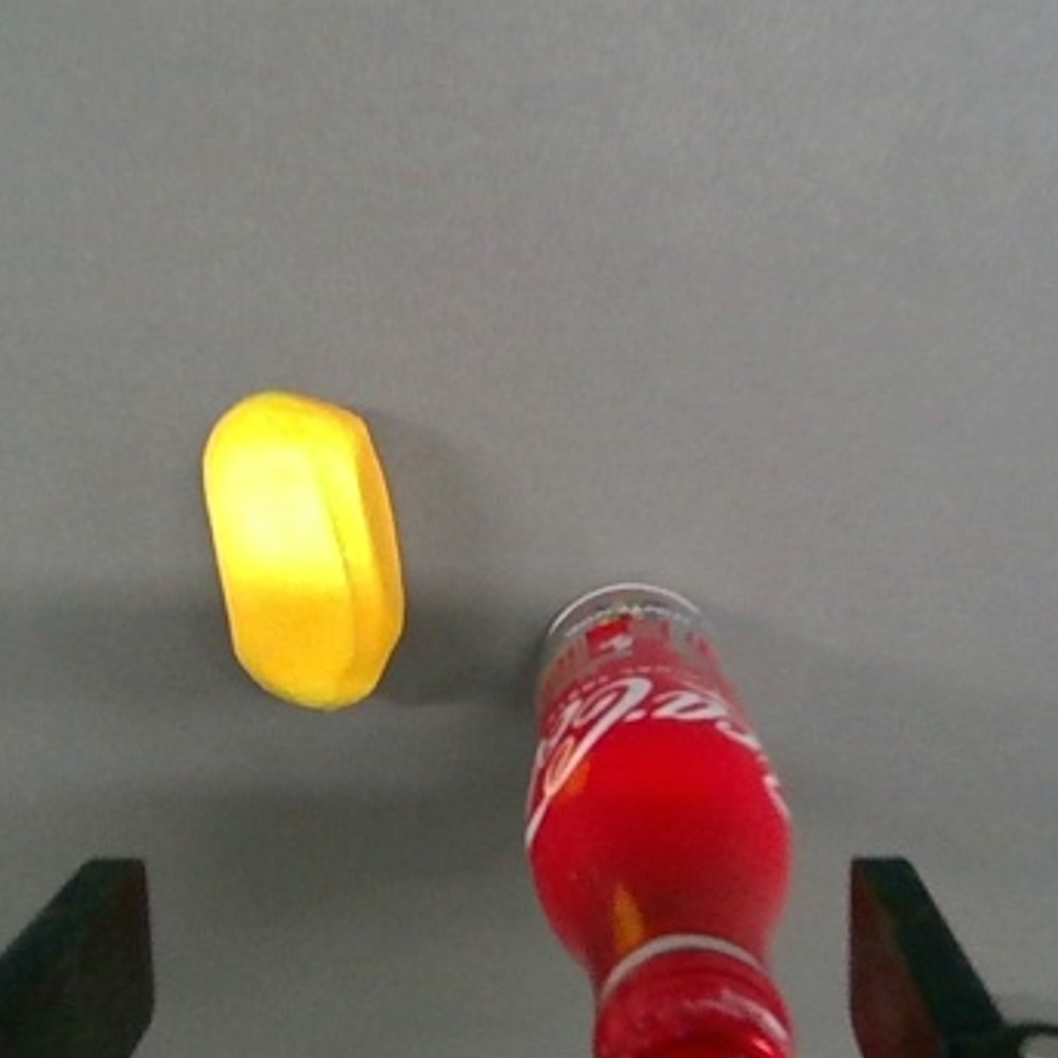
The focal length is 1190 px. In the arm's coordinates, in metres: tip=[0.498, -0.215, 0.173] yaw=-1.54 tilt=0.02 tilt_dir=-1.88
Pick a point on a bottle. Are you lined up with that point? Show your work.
Bottle: pixel (658, 834)
Going straight down, the gripper lands at: (514, 583)
Offset right in the image ≈ 0.025 m
Offset up in the image ≈ -0.008 m
Image right, in the arm's axes = (cos(yaw), sin(yaw)) = (cos(-1.54), sin(-1.54)) = (0.031, -1.000)
Image up, in the arm's axes = (-sin(yaw), cos(yaw)) = (1.000, 0.031)
Move = offset right × image right + offset up × image up = 0.025 × (0.031, -1.000) + (-0.008) × (1.000, 0.031) = (-0.007, -0.025) m
Target = tip + move = (0.498, -0.215) + (-0.007, -0.025) = (0.491, -0.240) m
Length of the move = √((-0.007)² + (-0.025)²) = 0.026 m
Lined up (within 0.02 m)? 0.026 ≥ 0.02, so no
